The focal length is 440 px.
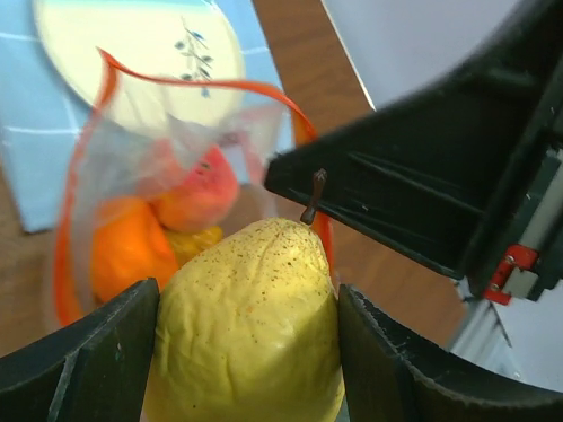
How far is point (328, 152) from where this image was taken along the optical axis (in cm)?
16.2

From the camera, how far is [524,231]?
0.422ft

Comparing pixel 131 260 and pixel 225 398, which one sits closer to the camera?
pixel 225 398

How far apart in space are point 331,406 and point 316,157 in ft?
0.28

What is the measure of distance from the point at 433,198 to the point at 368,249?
0.42 metres

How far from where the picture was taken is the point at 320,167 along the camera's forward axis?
165 mm

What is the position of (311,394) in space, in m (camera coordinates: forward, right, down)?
(0.127, 0.009, 0.054)

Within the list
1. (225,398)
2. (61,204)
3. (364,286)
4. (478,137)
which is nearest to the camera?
(225,398)

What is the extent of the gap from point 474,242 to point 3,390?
130 millimetres

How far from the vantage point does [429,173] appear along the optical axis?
152 millimetres

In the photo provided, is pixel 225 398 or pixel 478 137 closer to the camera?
pixel 225 398

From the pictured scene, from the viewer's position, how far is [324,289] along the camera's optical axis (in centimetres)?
13.9

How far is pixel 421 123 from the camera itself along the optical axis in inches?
5.83

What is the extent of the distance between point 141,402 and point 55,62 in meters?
0.32

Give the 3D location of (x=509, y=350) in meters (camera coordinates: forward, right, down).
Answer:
(0.732, 0.380, 0.233)

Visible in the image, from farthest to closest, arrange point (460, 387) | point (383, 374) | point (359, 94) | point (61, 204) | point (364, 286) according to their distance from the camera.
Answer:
point (359, 94)
point (364, 286)
point (61, 204)
point (383, 374)
point (460, 387)

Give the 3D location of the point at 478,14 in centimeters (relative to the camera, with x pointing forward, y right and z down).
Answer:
(58.3, 25.9, -25.8)

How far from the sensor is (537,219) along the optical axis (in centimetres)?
12.7

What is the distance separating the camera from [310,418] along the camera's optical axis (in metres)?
0.13

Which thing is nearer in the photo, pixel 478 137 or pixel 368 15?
pixel 478 137

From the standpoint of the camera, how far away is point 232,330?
127 mm

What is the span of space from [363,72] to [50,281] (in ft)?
1.88

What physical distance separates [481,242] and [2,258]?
0.31 metres
